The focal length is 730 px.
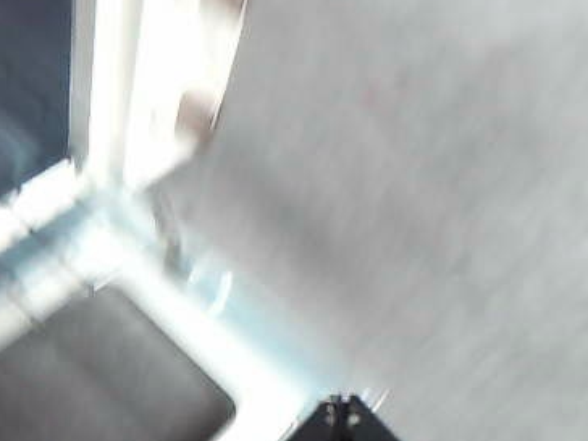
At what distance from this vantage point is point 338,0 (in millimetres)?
530

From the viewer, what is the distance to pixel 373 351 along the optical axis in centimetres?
38.2

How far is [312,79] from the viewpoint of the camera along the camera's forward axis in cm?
48.1

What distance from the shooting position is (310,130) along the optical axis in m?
0.46

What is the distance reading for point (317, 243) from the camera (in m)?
0.41

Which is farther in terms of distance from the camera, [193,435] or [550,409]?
[550,409]

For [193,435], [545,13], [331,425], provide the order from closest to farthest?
[331,425], [193,435], [545,13]

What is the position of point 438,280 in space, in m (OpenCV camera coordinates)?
(0.084, 0.035, 0.419)

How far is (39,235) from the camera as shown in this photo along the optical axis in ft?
1.09

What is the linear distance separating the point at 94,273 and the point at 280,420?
4.83 inches

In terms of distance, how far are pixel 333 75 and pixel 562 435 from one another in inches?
10.41

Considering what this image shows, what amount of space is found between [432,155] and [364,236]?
3.40 inches

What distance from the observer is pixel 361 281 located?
404mm

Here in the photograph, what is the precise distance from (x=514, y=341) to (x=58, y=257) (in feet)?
0.82

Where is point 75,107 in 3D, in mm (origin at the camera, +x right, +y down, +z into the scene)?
(-81, -41, 282)

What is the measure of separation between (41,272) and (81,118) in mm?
99

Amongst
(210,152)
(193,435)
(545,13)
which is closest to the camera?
(193,435)

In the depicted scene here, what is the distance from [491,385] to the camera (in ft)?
1.28

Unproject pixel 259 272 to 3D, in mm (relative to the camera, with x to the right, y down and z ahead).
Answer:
(-19, 28, 392)

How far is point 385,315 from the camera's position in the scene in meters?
0.40

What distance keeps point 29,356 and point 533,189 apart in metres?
0.32

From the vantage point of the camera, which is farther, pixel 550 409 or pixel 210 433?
pixel 550 409

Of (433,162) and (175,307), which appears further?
(433,162)
